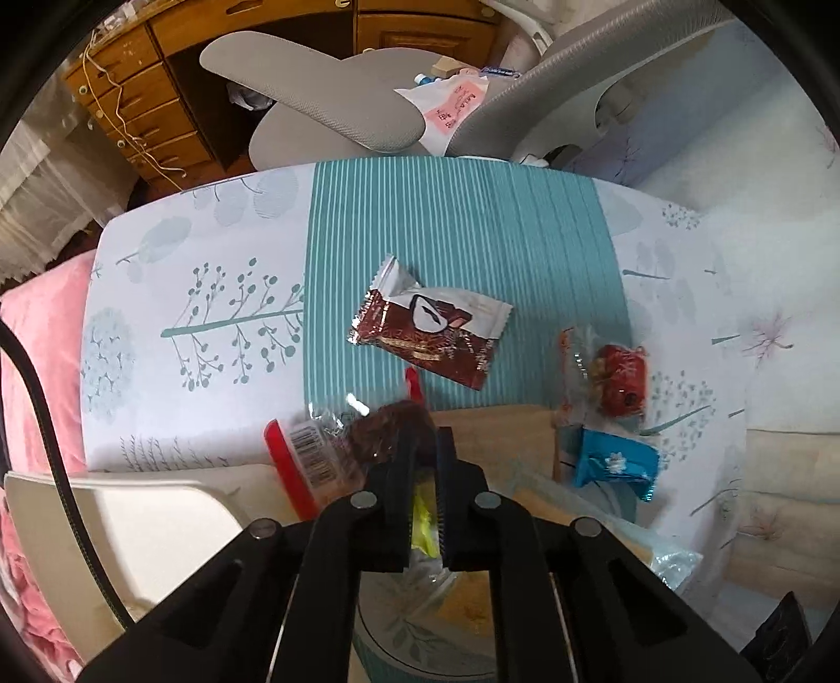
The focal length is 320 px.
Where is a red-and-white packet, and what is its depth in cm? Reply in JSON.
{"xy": [447, 330], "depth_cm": 17.3}
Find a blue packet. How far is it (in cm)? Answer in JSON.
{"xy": [608, 456], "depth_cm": 17.4}
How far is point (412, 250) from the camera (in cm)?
19.5
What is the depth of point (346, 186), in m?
0.20
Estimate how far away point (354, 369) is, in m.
0.18
